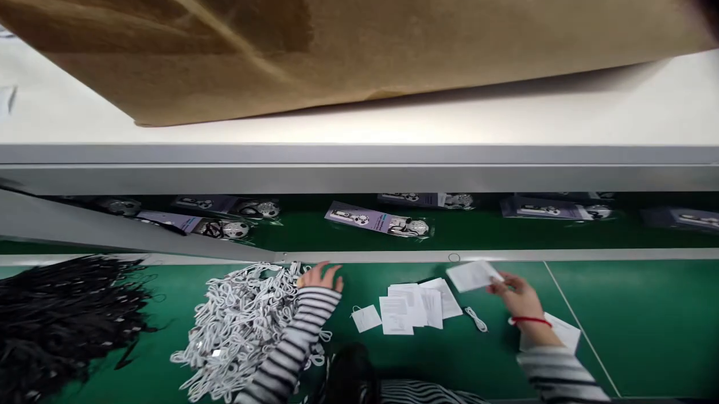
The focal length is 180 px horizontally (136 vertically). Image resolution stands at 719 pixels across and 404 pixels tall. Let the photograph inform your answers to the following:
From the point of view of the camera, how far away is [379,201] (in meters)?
0.582

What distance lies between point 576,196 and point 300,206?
933 mm

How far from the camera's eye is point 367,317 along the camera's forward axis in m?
0.457

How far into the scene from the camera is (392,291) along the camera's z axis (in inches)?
19.07

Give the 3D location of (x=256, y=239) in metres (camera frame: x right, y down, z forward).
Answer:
(-0.377, 0.181, 0.663)

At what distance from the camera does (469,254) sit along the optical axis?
543 millimetres

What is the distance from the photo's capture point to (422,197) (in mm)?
581

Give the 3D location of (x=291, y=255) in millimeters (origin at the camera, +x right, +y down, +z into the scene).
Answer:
(-204, 212, 544)

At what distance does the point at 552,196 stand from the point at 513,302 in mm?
527

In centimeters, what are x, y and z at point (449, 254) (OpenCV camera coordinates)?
(26.8, 20.9, 54.2)

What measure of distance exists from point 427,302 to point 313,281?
0.290m

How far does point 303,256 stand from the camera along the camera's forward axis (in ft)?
1.762

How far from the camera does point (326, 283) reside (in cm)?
38.8

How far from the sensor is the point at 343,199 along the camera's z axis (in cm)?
59.5

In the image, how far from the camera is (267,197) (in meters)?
0.628
